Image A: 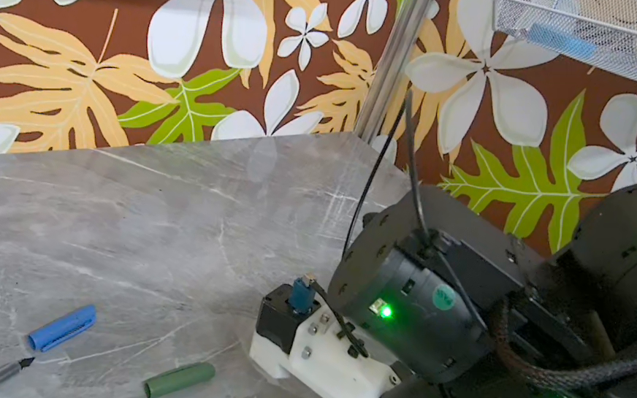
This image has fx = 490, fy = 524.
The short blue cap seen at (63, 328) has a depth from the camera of 367 millimeters.
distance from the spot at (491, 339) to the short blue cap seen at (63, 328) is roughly 317 millimeters
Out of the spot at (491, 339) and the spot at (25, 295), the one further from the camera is the spot at (25, 295).
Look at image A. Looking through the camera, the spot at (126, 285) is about 441 millimeters away.
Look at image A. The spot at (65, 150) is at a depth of 577 millimeters.
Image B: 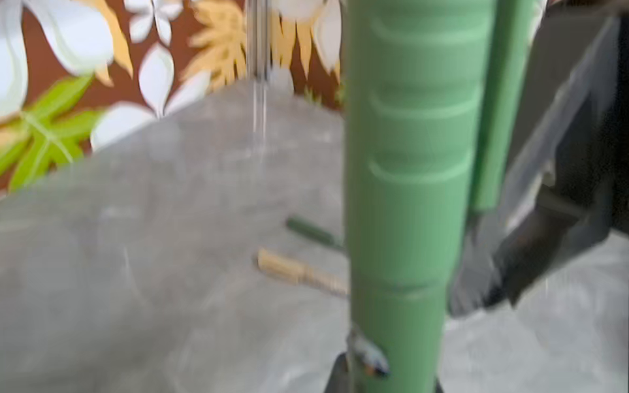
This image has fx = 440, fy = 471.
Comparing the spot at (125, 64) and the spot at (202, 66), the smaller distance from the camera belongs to the spot at (125, 64).
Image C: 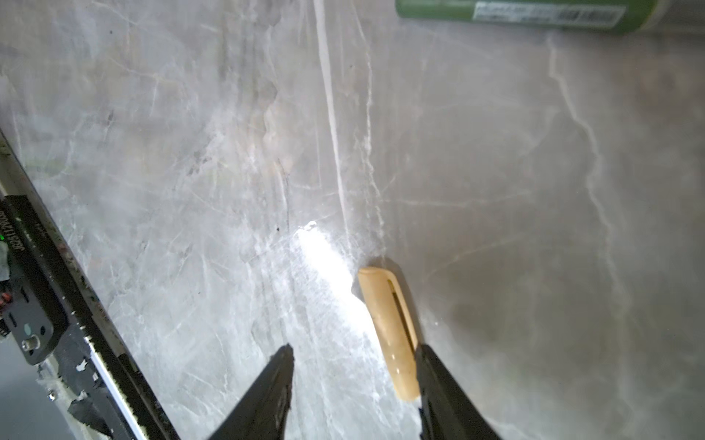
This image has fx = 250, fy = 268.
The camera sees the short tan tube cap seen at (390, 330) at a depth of 115 millimeters.
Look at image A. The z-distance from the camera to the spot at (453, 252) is 210 millimeters.
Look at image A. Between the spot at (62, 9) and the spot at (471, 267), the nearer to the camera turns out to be the spot at (471, 267).
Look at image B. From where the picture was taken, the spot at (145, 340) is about 458 millimeters away.
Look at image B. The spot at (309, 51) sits 815 millimeters from the camera.
